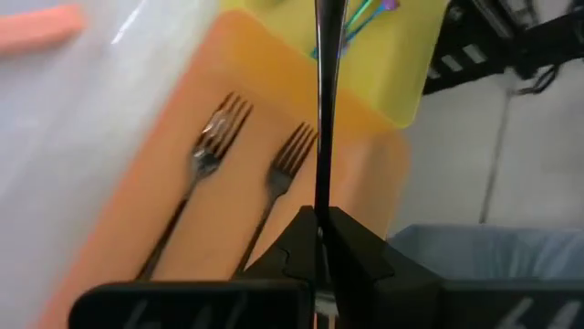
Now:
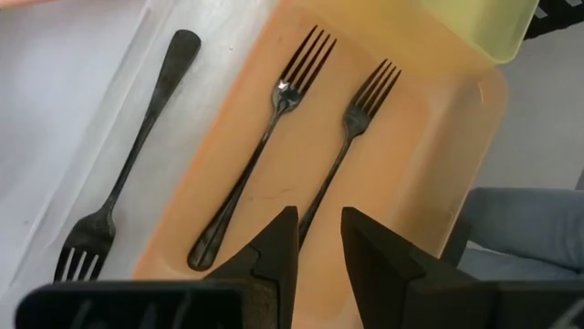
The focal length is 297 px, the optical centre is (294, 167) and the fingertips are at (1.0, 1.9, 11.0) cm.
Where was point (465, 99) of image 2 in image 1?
[377, 156]
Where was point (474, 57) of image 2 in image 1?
[380, 122]
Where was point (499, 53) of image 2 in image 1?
[400, 119]
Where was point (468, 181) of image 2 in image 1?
[384, 230]
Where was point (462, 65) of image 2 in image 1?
[371, 127]
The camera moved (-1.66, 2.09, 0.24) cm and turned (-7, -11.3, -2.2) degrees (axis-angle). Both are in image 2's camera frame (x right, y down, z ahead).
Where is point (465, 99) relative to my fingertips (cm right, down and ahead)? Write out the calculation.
Match in image 1: (377, 156)
Lens distortion: small
With the camera's turn undone = (377, 156) rotated by (7, 11.3, 2.2) degrees = (447, 122)
Disparity in y = 122 - 99 = 23 px
Pixels from centre = 122 - 167 = -45 px
Depth = (focal length * move down - pixels from centre * move ahead) / disparity = (297 * 2.09 - (-45) * 0.24) / 23 = (620.73 - (-10.8)) / 23 = 631.53 / 23 = 27.5 cm
Right of the camera ≈ 16.0 cm
Down from the camera ≈ -6.4 cm
From the fingertips = (right, down, depth) - fingertips = (16.0, -6.4, 27.5) - (1.0, 1.9, 11.0) = (15.0, -8.3, 16.5) cm
Would the fingertips close on that exact spot? no
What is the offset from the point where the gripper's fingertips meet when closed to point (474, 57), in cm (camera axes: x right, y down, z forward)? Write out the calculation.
Match in image 1: (380, 122)
Lens distortion: small
With the camera's turn undone = (380, 122) rotated by (7, 11.3, 2.2) degrees = (454, 83)
Disparity in y = 83 - 57 = 26 px
Pixels from centre = 83 - 167 = -84 px
Depth = (focal length * move down - pixels from centre * move ahead) / disparity = (297 * 2.09 - (-84) * 0.24) / 26 = (620.73 - (-20.16)) / 26 = 640.89 / 26 = 24.6 cm
Right of the camera ≈ 15.1 cm
Down from the camera ≈ -9.3 cm
From the fingertips = (right, down, depth) - fingertips = (15.1, -9.3, 24.6) - (1.0, 1.9, 11.0) = (14.1, -11.2, 13.6) cm
Would the fingertips close on that exact spot? no
